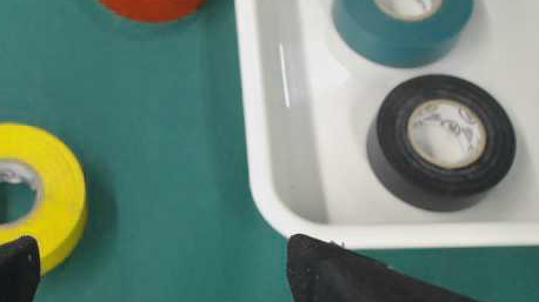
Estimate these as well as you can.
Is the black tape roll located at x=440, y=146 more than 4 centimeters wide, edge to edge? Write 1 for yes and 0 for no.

1

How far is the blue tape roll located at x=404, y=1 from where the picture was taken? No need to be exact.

The blue tape roll located at x=404, y=1 sits about 40 centimeters away.

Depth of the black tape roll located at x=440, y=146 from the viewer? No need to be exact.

I'd estimate 37 centimeters.

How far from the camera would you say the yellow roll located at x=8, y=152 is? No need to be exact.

35 centimeters from the camera.

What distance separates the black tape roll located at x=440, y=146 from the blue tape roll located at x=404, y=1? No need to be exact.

Estimated: 8 centimeters.

